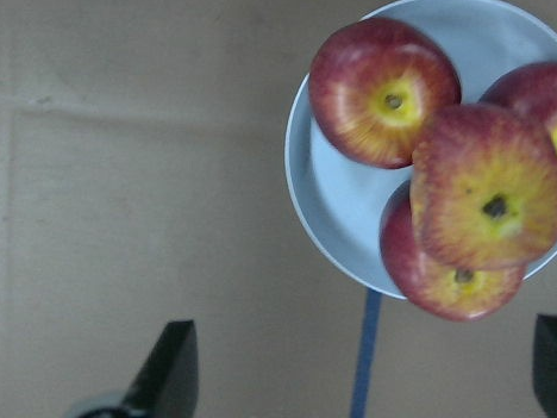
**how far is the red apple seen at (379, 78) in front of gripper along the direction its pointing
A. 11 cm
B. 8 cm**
A

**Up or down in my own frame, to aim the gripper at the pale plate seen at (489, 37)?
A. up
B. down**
A

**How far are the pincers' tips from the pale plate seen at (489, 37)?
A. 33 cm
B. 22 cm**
B

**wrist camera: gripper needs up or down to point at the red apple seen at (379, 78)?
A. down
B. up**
B

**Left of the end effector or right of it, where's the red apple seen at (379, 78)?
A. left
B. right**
B

